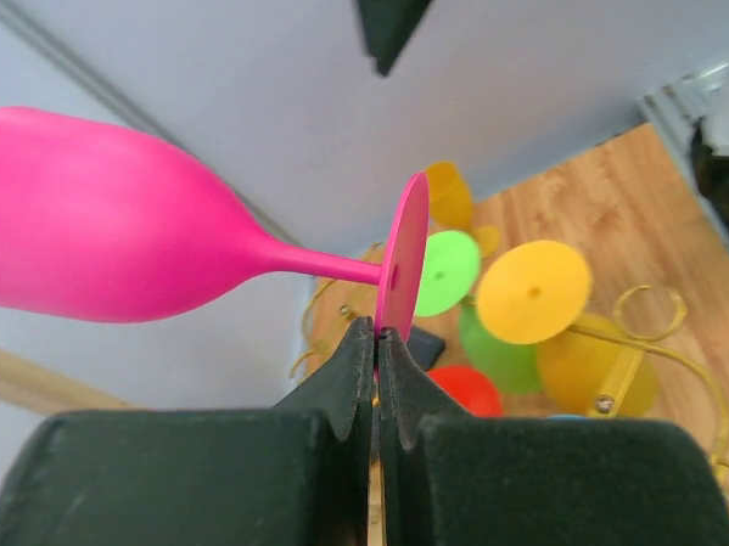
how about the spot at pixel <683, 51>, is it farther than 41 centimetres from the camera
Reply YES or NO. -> YES
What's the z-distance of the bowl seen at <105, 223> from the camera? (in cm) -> 16.1 centimetres
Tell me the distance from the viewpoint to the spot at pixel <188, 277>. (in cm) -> 17.0 centimetres
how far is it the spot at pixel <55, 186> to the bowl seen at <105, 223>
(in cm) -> 2.1 centimetres
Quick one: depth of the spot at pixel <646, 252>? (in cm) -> 62.5 centimetres
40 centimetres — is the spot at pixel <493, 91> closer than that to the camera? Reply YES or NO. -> NO
